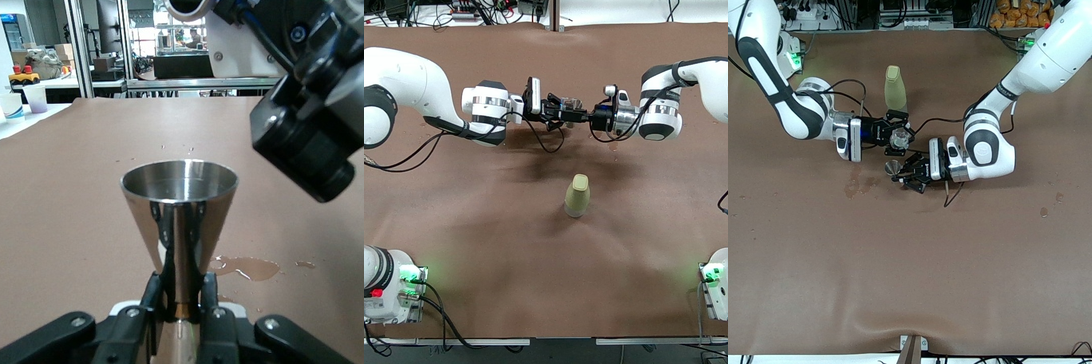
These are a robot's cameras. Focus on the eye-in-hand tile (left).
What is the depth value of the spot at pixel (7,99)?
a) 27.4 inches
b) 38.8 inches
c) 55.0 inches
b

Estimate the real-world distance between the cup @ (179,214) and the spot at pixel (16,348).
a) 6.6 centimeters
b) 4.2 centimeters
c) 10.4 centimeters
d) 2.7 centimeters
a

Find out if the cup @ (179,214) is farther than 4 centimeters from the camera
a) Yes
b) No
a

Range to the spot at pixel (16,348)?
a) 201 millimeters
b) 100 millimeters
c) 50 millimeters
b

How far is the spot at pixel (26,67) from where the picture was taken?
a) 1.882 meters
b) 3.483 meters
a

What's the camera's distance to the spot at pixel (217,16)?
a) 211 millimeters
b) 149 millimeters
a

